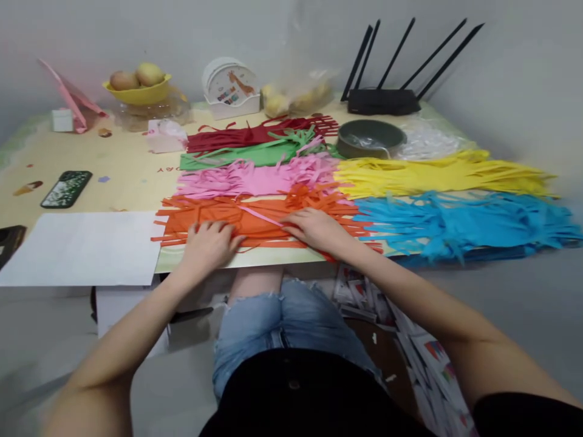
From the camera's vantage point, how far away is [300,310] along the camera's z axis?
1.569 feet

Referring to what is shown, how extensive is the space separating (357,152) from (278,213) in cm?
32.5

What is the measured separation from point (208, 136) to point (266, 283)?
0.591m

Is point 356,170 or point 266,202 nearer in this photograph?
point 266,202

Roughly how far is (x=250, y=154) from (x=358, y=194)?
31.5 cm

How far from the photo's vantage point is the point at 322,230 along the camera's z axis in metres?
0.339

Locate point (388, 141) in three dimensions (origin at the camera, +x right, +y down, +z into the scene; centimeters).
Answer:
(26.5, -28.8, 61.2)

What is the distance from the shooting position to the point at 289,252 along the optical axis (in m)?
0.393

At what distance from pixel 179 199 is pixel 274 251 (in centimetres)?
27.3

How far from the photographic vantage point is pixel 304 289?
0.542 m

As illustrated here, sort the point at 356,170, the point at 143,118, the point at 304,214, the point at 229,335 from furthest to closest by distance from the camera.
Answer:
the point at 143,118
the point at 356,170
the point at 229,335
the point at 304,214

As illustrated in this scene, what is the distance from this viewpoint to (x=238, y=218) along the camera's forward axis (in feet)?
1.343

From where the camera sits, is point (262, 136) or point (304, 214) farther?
point (262, 136)

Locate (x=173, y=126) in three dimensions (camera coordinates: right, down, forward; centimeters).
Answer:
(-34.9, -36.9, 52.6)

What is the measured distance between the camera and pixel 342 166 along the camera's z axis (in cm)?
52.9

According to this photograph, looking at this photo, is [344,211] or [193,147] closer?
[344,211]

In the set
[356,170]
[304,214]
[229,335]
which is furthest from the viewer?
[356,170]

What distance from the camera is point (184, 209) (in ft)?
1.334

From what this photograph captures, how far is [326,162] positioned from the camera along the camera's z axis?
0.523 metres

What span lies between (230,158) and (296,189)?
0.734 ft

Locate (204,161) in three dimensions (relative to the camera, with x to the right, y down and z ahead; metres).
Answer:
(-0.236, -0.207, 0.495)

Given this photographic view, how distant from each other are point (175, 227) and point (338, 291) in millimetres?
1025

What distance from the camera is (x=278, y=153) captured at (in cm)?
54.3
